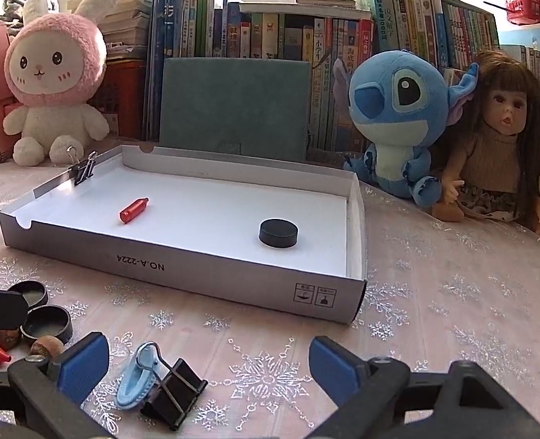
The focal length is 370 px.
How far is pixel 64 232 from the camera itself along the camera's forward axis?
0.254 m

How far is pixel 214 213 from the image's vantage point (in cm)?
37.3

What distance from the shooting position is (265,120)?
1.689ft

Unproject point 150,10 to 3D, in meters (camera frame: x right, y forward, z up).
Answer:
(-0.180, 0.529, 0.346)

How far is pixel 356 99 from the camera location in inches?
17.62

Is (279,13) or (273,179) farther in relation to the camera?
(279,13)

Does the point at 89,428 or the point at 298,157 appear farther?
the point at 298,157

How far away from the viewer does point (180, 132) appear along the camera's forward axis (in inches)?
20.91

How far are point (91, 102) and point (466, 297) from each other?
24.46 inches

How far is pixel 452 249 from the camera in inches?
14.22

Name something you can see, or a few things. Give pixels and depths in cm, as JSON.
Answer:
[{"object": "binder clip", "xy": [175, 393], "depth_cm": 16.8}]

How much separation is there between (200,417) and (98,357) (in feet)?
0.278

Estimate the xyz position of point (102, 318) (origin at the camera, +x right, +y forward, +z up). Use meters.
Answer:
(-0.108, 0.222, -0.064)

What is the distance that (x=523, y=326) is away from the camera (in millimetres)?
255

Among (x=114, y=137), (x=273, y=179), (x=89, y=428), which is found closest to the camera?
(x=89, y=428)

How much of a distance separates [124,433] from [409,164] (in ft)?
1.352

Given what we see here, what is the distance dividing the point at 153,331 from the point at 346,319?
125 millimetres

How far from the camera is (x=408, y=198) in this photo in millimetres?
475
